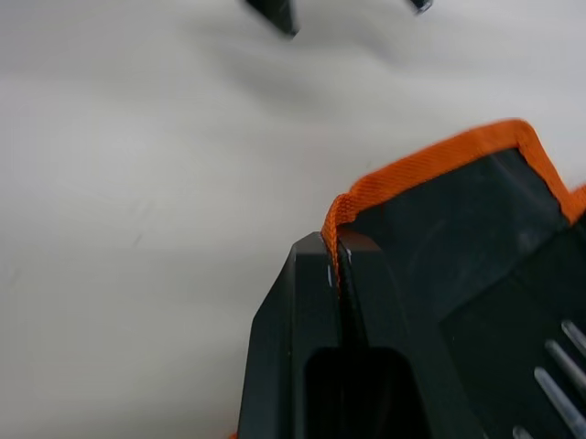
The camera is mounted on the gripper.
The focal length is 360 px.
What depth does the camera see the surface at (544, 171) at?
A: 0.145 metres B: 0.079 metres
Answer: A
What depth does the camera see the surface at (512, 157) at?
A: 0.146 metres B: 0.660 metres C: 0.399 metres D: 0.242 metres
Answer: A
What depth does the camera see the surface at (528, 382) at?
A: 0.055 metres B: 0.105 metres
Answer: B
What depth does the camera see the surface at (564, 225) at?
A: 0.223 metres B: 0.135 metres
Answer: B
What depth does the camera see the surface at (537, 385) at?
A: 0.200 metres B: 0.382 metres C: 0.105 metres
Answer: C
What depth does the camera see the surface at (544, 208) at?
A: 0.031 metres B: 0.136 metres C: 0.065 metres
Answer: B
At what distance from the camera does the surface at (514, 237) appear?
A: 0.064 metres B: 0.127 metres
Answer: B
